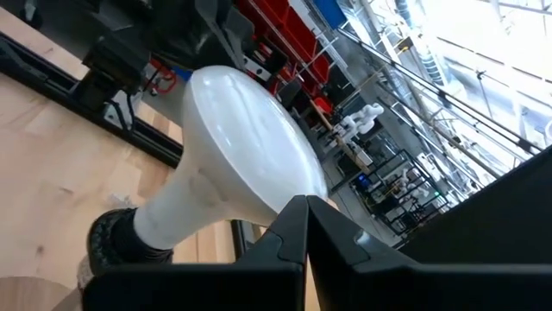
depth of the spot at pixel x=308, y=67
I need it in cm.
351.9 centimetres.
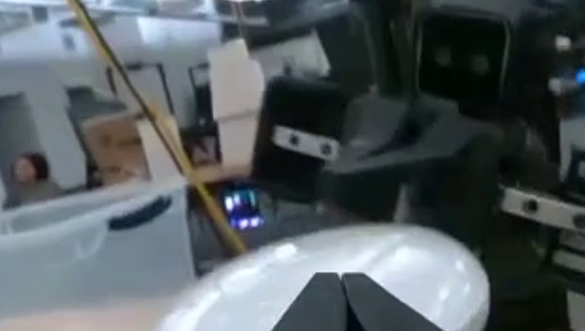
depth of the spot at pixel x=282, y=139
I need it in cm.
31.4 centimetres.
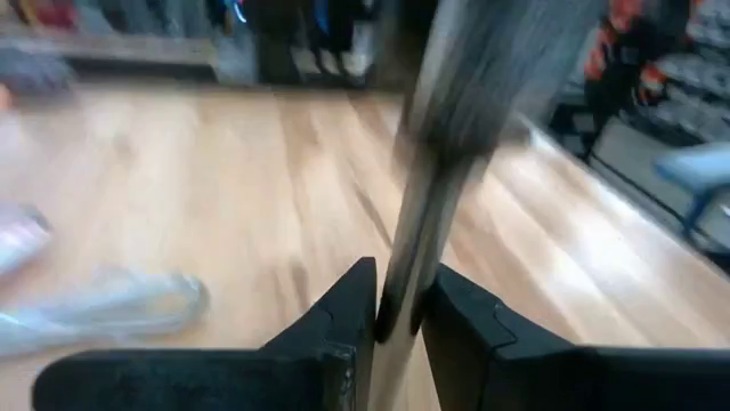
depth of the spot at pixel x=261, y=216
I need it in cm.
28.0 centimetres.
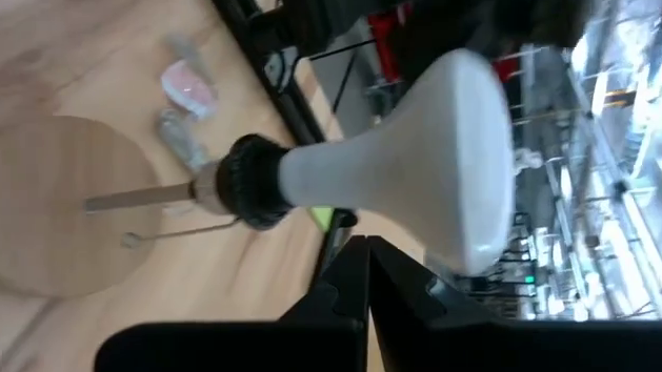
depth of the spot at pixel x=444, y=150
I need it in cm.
13.4 centimetres.
